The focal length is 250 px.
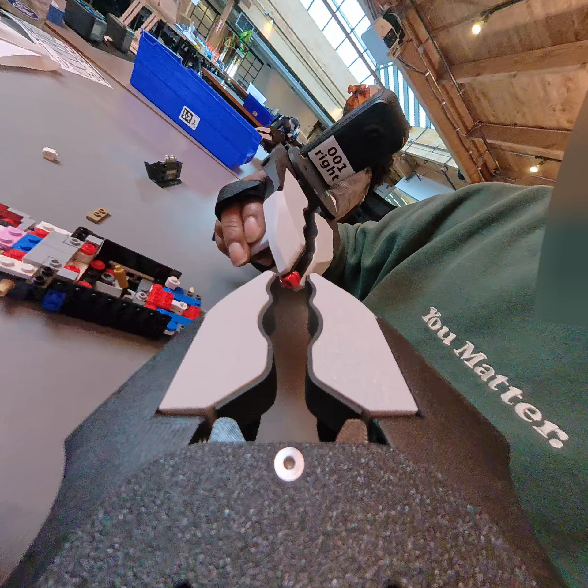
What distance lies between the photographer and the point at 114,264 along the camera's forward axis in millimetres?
185

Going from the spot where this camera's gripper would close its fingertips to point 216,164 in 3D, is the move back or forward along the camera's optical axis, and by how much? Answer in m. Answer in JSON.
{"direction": "forward", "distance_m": 0.437}

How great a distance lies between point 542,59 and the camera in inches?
112.24

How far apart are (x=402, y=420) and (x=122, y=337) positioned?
17.6cm

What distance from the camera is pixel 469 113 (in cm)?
478.0

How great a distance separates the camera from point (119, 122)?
38.2 centimetres

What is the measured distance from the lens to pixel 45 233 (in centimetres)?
15.5

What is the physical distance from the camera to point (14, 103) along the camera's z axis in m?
0.247

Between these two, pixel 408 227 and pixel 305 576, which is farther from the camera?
pixel 408 227

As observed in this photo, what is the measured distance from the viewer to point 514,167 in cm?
480.7

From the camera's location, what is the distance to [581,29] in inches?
98.47

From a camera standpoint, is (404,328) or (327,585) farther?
(404,328)

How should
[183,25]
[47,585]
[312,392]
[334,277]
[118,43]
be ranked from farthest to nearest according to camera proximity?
[183,25], [118,43], [334,277], [312,392], [47,585]

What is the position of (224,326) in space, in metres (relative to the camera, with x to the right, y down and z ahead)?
(-0.025, 0.012, 0.089)

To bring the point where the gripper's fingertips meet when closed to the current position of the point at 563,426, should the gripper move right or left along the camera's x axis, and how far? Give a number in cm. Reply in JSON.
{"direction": "right", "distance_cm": 17.1}

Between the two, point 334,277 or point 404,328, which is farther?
point 334,277

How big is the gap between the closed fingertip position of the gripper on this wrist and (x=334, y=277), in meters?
0.315

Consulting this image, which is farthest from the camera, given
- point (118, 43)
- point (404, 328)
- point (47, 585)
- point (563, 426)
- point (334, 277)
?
point (118, 43)

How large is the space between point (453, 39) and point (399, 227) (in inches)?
218.00

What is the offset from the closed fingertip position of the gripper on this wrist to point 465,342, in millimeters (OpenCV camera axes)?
(164, 55, 90)

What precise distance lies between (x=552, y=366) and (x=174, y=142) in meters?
0.634

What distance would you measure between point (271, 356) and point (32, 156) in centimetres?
29.8

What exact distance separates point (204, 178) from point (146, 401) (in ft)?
1.634

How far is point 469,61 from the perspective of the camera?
12.565 ft

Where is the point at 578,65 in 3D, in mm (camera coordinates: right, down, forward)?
(2881, -2305, 2494)

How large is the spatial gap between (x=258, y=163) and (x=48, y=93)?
0.737m

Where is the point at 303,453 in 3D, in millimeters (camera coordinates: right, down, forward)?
(2, 33, 51)
